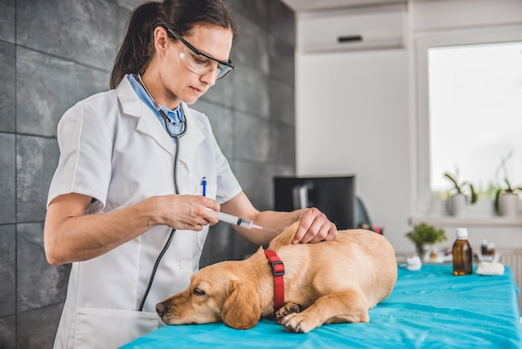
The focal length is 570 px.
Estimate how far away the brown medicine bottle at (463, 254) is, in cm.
204.9
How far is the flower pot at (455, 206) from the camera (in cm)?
462.5
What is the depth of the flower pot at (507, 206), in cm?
449.2
